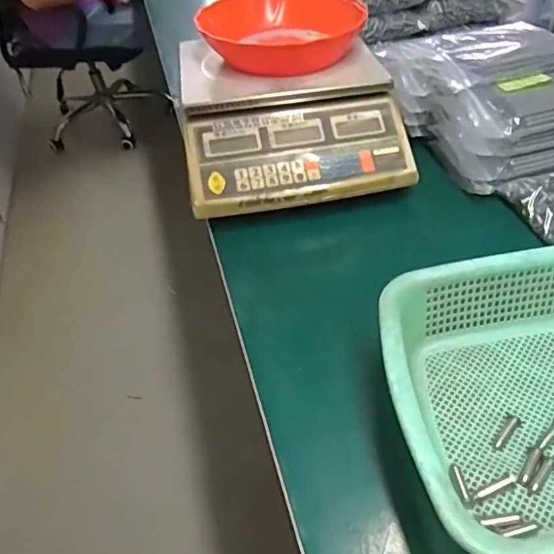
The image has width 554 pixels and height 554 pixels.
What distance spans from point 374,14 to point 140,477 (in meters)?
1.60

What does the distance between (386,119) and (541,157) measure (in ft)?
0.62

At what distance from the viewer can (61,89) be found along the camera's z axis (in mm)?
2139

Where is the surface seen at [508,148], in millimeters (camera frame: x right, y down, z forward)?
(257, -143, 542)

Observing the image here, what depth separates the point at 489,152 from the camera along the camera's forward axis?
1.789 feet

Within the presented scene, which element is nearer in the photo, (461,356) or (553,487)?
(553,487)

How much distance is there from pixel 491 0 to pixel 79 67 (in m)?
1.77

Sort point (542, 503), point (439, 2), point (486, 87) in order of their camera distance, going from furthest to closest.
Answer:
point (439, 2) > point (486, 87) > point (542, 503)

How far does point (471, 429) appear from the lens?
37.8cm

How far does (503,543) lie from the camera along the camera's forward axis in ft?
0.84

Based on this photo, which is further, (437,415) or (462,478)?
(437,415)

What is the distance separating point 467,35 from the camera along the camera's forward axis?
62.0 cm

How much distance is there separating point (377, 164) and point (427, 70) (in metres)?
0.14

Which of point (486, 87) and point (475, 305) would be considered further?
point (486, 87)

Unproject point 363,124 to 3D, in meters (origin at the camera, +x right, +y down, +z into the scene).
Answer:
(0.103, -0.180, 0.597)

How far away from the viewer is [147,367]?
203.0cm

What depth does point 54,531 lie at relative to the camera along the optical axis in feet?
5.45

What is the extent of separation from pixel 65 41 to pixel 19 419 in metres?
1.31

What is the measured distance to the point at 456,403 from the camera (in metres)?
0.40

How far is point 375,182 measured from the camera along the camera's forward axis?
1.891 ft

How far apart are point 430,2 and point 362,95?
37.9 cm

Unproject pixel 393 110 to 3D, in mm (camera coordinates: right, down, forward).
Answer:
(140, -200, 600)

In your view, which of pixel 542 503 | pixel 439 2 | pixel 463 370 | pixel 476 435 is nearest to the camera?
pixel 542 503
